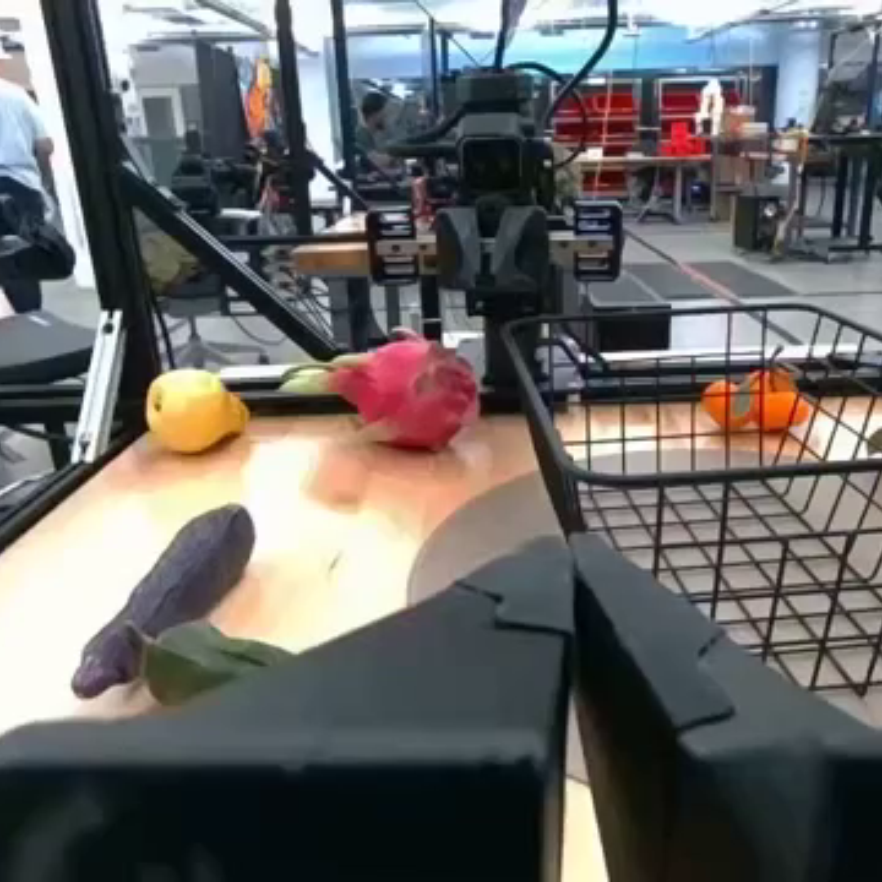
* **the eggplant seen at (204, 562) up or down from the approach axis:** down
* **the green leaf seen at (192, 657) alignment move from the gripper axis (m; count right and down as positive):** [-0.145, 0.160]
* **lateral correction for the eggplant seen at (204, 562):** left
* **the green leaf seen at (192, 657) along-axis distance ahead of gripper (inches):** 7.9
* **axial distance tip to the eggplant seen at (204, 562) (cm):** 28.5
